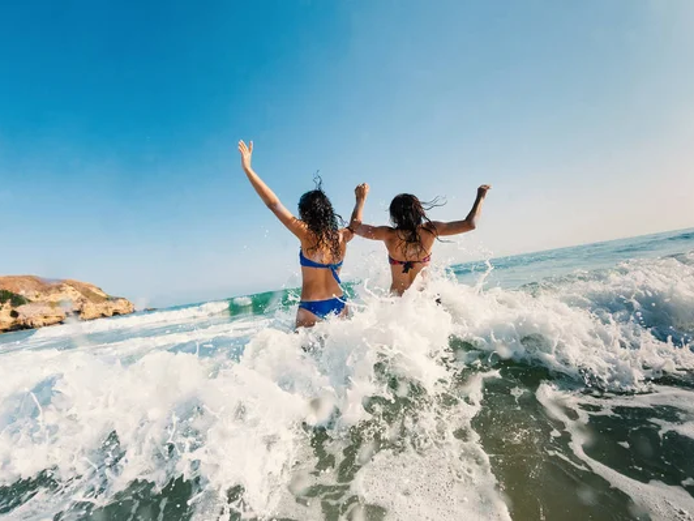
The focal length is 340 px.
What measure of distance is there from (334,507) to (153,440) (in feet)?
5.88

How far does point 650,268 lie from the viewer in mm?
7927

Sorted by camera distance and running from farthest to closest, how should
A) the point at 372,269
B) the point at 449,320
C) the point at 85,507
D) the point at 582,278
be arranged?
the point at 582,278
the point at 372,269
the point at 449,320
the point at 85,507

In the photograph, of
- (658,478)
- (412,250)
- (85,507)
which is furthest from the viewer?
(412,250)

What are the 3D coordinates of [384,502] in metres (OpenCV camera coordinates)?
(0.23, 1.47, 2.08)

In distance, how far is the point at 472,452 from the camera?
2403 mm

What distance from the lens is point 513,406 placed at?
2.96 metres

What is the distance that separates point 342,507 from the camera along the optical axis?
2086 millimetres

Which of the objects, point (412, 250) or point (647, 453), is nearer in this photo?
point (647, 453)

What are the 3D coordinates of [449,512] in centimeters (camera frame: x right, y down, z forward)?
(59, 144, 195)

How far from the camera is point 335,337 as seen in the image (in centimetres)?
355

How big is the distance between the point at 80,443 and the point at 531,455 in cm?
380

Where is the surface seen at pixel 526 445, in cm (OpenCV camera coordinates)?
(128, 133, 244)

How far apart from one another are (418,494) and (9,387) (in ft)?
15.9

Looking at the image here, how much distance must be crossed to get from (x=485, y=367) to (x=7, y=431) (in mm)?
4917

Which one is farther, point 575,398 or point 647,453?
point 575,398

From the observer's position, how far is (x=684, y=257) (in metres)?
8.55

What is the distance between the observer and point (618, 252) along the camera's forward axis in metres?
17.0

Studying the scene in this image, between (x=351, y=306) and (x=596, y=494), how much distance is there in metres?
2.67

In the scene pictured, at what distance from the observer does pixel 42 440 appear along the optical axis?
3239 millimetres

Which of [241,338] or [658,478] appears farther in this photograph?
[241,338]

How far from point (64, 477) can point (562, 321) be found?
16.9 ft

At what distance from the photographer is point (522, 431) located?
8.58 ft
